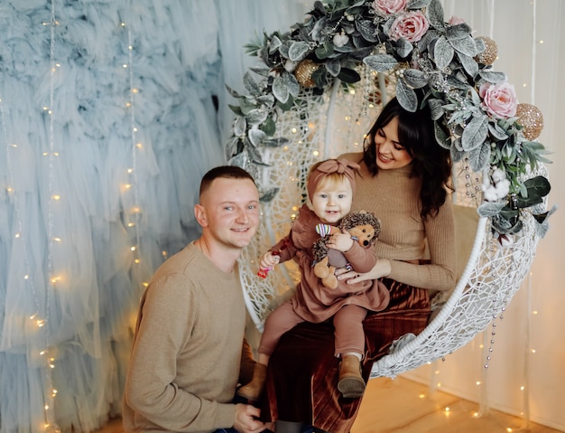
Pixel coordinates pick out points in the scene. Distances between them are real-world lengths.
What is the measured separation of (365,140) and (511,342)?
115cm

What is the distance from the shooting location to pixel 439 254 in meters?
2.01

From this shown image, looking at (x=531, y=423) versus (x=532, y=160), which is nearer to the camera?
(x=532, y=160)

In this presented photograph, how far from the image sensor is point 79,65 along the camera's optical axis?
2.37m

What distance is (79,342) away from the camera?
2.44m

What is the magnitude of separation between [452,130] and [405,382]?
5.63ft

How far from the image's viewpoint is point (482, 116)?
172 cm

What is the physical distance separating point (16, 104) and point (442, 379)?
2.28 m

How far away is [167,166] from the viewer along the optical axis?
2684 millimetres

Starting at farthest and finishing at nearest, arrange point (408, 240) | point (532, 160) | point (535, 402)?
point (535, 402)
point (408, 240)
point (532, 160)

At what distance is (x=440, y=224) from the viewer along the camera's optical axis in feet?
6.62

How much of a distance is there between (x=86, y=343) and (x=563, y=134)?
2128 mm

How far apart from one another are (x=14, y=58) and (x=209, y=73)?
0.88 m

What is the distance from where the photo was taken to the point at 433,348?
1874mm

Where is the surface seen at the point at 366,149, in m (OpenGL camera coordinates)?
(0.32, 0.25, -2.22)

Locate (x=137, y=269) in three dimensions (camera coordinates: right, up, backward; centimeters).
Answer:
(-64, -24, -261)

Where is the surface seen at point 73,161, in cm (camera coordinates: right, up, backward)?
(-85, 22, -239)

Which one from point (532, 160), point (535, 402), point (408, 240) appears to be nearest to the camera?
point (532, 160)

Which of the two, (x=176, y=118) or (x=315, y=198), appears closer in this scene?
(x=315, y=198)

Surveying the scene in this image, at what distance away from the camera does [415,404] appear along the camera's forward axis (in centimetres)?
280

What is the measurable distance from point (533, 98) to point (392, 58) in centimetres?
88

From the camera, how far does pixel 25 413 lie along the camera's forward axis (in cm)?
229

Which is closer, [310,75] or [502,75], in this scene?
[502,75]
